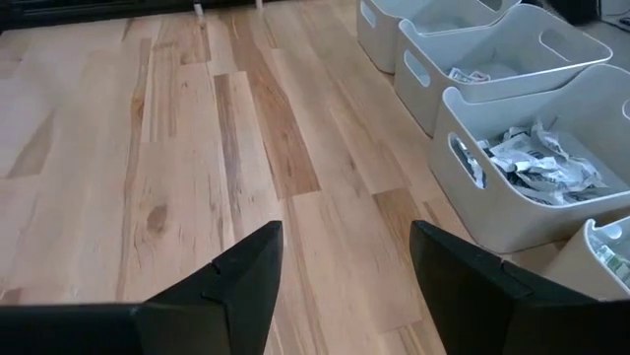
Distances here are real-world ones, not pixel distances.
Pixel x=579, y=222 and pixel x=228, y=78 sit about 410 mm from each other.
Checking pixel x=279, y=240 against pixel x=579, y=222, the one with less depth is pixel x=279, y=240.
The range from the camera to pixel x=509, y=245 is 255 mm.
The scene depth at pixel x=228, y=78 is 434 mm.
Looking through the camera, pixel x=275, y=90 is about 417 mm away.
